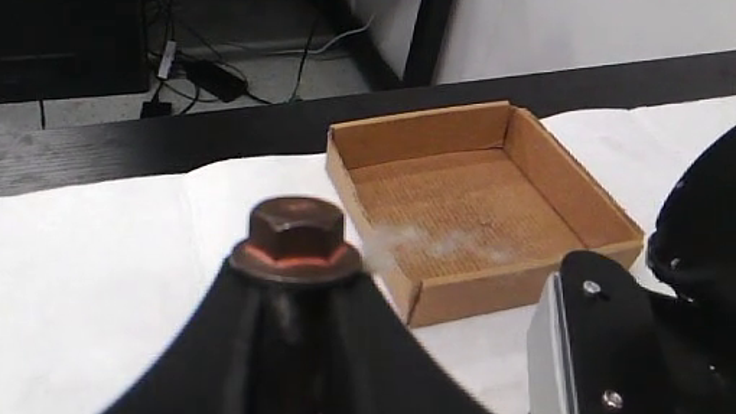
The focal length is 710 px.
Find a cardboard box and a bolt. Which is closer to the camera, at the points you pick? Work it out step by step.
Cardboard box: pixel (520, 286), depth ≈ 42.9 cm
Bolt: pixel (303, 228), depth ≈ 10.8 cm
Compare the depths: 10.8 < 42.9
Closer: bolt
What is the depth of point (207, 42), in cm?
210.7
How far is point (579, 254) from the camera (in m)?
0.233
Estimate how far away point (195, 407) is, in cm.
7.3
